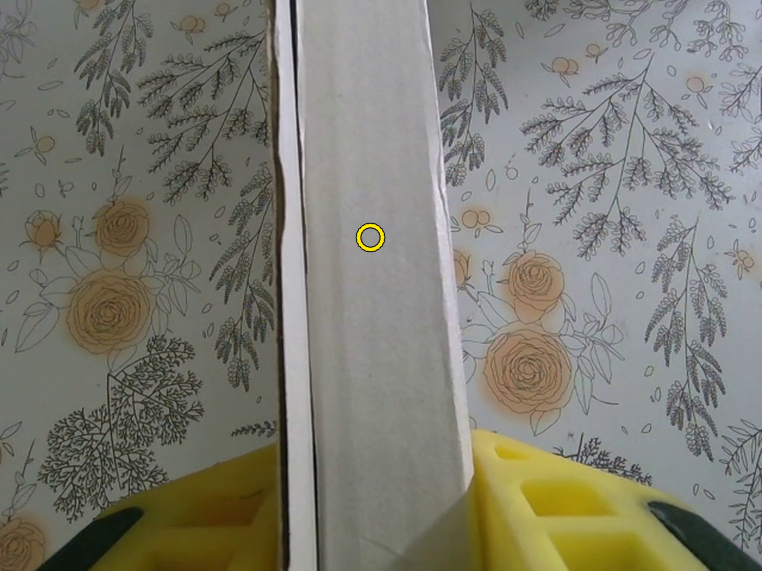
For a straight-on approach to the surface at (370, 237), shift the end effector 0.4 centimeters to the left and 4.5 centimeters up.
